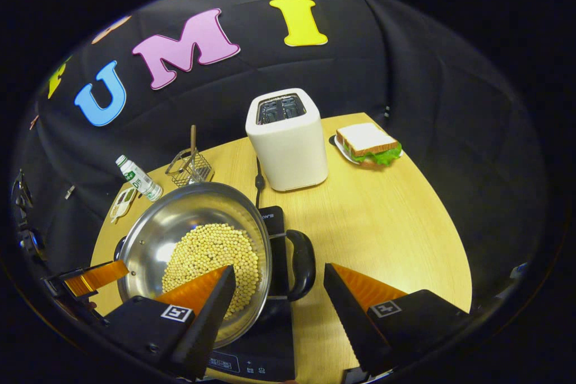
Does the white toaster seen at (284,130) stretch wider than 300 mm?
No
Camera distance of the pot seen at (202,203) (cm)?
About 28.5 cm from the camera.
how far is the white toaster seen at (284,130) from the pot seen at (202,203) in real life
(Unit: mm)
roughly 190 mm
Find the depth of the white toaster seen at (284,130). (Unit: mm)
253 mm.
